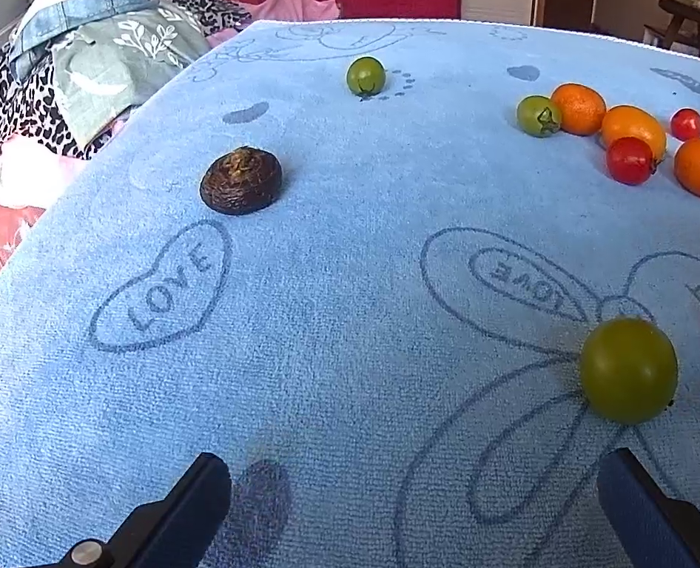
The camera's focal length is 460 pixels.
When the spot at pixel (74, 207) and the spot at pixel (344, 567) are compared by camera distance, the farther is the spot at pixel (74, 207).
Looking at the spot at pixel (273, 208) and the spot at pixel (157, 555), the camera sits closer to the spot at pixel (157, 555).
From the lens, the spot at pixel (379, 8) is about two hundred sixty-seven centimetres away.
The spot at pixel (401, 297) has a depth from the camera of seventeen centimetres.
